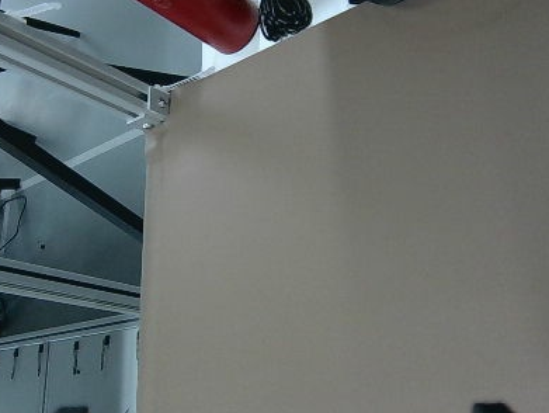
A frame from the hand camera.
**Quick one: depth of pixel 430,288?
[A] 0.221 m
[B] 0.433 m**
[B]

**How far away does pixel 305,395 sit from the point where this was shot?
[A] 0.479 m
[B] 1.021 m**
[A]

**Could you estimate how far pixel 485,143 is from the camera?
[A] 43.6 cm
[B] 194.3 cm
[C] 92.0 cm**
[A]

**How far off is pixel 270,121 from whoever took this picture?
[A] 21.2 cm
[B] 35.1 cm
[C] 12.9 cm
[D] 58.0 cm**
[D]

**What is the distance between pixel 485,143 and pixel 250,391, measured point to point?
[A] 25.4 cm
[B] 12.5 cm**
[A]

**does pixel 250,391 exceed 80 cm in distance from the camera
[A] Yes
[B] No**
[B]

